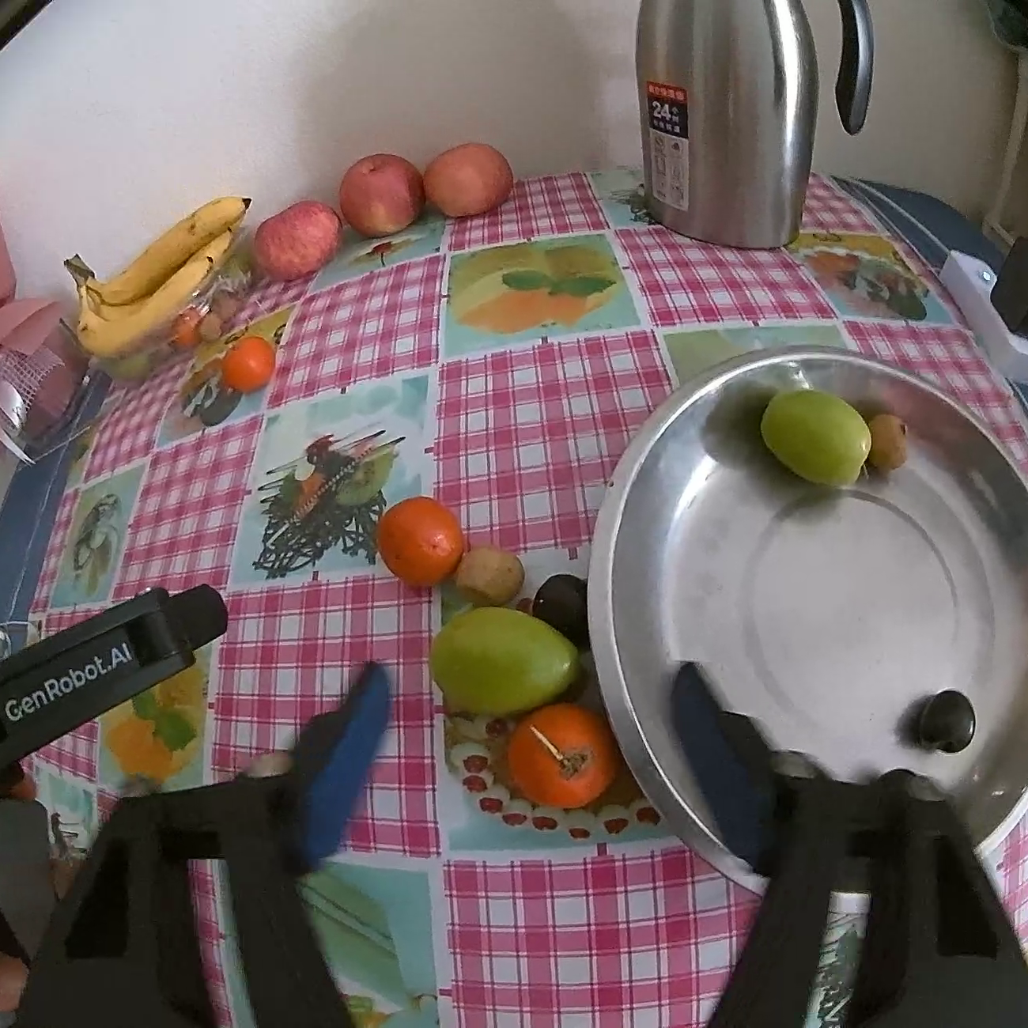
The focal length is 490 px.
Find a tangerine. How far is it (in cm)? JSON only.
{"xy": [561, 754], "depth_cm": 13.7}
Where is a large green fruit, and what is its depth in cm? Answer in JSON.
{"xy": [499, 662], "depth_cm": 15.2}
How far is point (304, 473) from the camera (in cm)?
24.5
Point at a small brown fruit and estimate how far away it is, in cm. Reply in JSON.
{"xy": [886, 426], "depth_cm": 17.4}
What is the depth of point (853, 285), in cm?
23.6
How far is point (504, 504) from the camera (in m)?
0.214
